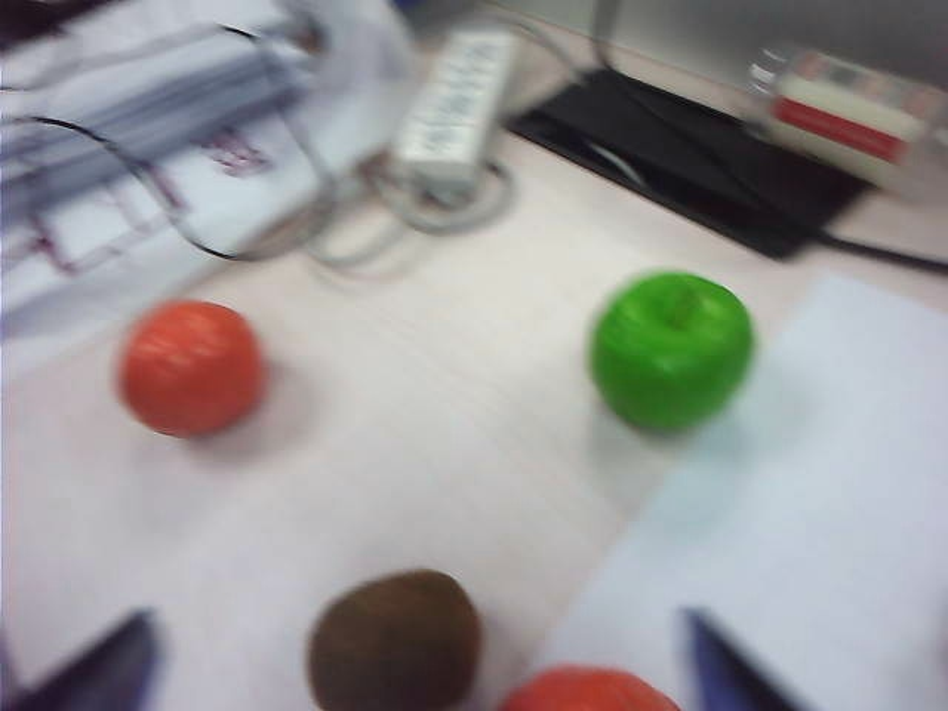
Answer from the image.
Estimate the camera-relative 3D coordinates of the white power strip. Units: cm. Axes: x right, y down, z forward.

-3.1, -14.2, 47.6

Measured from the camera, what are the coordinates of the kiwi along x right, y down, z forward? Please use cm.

-3.3, 11.2, 26.0

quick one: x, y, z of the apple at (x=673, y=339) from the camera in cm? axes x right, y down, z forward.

8.8, -0.6, 31.0

